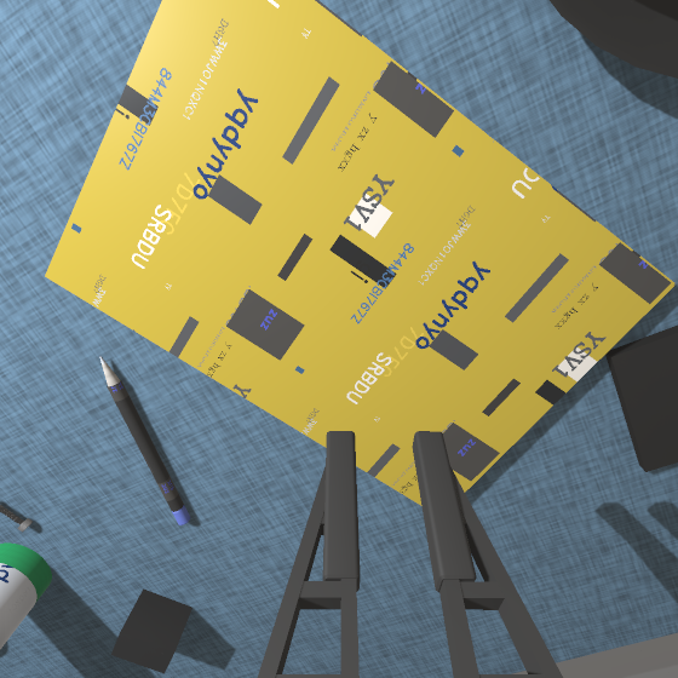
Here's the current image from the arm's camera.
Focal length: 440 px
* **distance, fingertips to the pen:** 7.0 inches
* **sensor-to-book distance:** 7.9 inches
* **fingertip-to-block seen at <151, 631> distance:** 10.2 inches
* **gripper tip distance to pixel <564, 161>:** 6.0 inches
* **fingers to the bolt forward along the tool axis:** 2.8 inches
